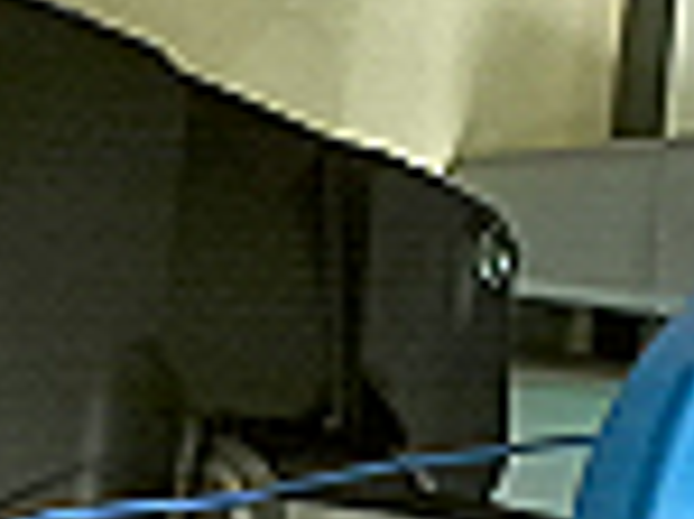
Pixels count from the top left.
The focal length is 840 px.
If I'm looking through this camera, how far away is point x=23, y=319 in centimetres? 47.7
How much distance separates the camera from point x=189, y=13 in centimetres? 91.8
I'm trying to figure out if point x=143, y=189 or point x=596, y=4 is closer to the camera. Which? point x=143, y=189
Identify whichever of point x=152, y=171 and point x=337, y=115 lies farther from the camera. point x=337, y=115
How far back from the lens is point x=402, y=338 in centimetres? 72.2
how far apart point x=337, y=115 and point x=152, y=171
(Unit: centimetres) 55.9
